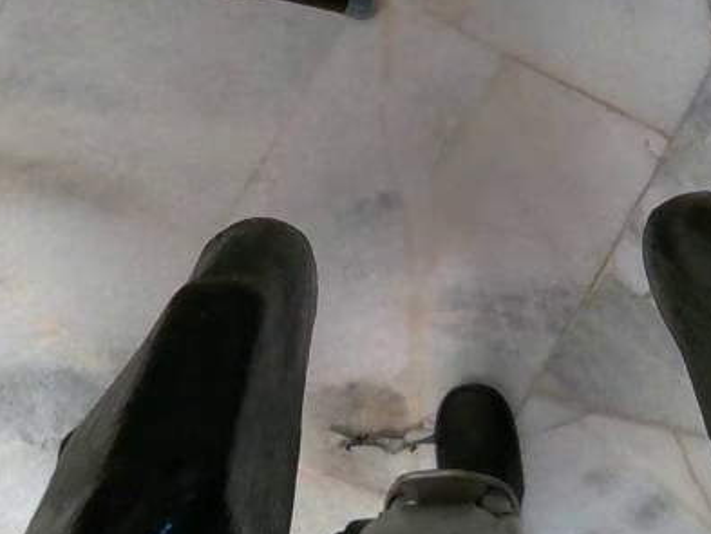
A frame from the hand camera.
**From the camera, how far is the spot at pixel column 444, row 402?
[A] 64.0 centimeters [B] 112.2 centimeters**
A

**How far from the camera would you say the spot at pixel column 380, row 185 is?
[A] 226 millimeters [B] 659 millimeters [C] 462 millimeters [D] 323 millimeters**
B

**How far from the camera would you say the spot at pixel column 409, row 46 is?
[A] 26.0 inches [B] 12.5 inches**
A

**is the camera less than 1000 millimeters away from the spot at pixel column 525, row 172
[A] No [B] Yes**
B

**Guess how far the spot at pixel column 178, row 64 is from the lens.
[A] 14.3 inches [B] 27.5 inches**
B

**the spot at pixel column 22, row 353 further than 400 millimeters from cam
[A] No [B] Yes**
B

